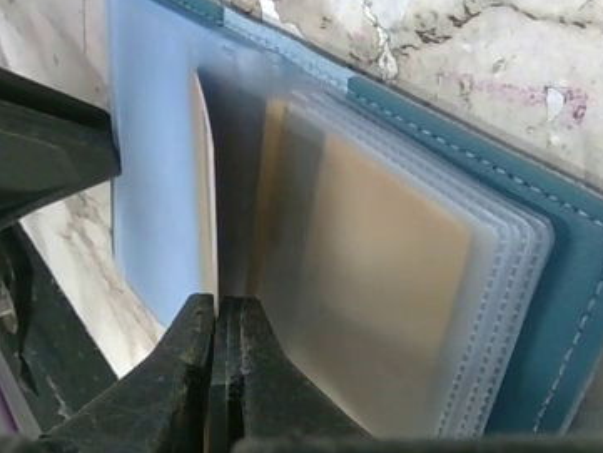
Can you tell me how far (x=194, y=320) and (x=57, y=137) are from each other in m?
0.096

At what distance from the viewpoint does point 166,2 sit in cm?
17.4

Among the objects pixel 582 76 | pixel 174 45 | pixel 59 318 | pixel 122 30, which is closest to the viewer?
pixel 582 76

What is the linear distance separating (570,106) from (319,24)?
0.177ft

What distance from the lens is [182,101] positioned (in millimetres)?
172

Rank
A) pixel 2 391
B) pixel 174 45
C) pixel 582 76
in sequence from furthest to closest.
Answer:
pixel 2 391, pixel 174 45, pixel 582 76

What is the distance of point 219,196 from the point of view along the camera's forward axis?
167 mm

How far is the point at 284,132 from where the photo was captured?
14.4cm

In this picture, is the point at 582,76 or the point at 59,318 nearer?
the point at 582,76

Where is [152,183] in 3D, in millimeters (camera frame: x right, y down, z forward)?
(-41, -12, 197)

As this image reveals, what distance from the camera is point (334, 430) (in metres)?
0.080

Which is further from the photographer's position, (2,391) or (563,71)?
(2,391)

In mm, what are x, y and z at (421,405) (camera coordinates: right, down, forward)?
(21, 32, 132)

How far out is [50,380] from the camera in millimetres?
355

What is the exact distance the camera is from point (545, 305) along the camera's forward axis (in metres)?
0.111

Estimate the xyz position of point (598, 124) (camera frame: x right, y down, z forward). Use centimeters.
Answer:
(4.0, -1.4, 10.1)

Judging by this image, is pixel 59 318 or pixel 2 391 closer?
pixel 59 318

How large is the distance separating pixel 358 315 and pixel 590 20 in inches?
2.68

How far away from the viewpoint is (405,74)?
126 millimetres

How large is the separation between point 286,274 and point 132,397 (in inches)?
2.78

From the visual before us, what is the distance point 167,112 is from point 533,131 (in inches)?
3.89

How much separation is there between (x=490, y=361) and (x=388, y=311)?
0.023 meters

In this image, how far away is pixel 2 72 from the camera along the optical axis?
0.200 meters
